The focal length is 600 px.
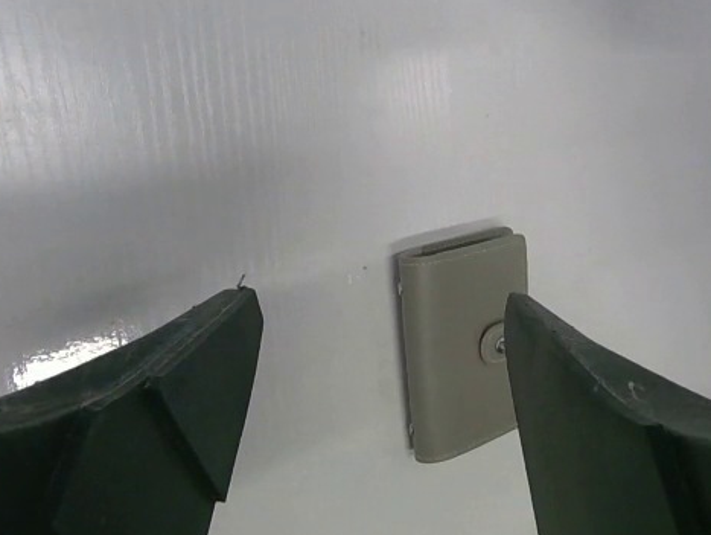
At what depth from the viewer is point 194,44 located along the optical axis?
0.224 m

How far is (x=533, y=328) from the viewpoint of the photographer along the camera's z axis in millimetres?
113

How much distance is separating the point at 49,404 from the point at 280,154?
7.13 inches

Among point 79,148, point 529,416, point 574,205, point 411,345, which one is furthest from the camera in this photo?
point 574,205

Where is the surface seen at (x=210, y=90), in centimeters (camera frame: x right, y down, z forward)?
(-5.5, -6.8, 23.0)

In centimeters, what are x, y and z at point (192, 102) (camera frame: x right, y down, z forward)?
(-6.1, -6.2, 22.7)

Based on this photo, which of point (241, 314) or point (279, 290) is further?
point (279, 290)

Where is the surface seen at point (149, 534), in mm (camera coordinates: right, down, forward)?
(-30, 39, 91)

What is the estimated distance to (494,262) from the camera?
29.4 cm

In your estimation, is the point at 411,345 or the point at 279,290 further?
the point at 411,345

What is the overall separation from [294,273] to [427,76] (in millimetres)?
114

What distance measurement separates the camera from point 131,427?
84 mm

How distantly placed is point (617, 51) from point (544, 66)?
0.226ft

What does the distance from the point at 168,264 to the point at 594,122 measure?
262mm

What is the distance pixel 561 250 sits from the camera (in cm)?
34.8

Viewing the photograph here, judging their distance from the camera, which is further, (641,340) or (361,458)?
(641,340)

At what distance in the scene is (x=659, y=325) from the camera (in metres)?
0.415

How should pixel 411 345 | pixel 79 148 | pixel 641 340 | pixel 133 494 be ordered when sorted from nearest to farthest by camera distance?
pixel 133 494 < pixel 79 148 < pixel 411 345 < pixel 641 340

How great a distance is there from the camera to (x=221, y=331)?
120 millimetres

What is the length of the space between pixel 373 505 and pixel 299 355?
9.1 centimetres

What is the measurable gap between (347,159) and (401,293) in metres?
0.069

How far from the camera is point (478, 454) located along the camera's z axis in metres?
0.333

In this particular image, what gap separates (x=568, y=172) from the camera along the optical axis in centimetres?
34.3
